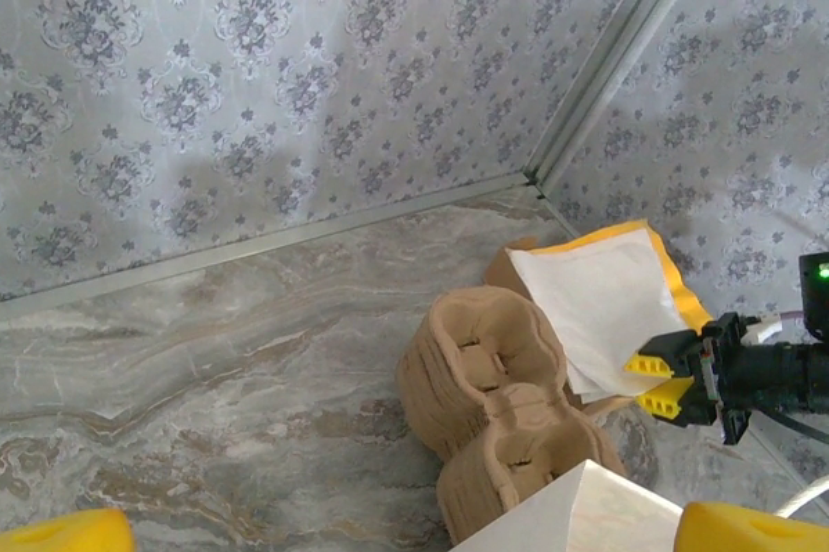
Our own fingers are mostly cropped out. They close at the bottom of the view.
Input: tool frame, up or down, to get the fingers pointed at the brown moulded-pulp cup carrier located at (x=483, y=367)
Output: Move the gripper down.
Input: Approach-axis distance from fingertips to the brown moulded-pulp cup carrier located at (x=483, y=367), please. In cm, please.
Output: 33.4 cm from the fingertips.
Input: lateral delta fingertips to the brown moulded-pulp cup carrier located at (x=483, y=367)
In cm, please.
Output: Just about 7.1 cm to the right.
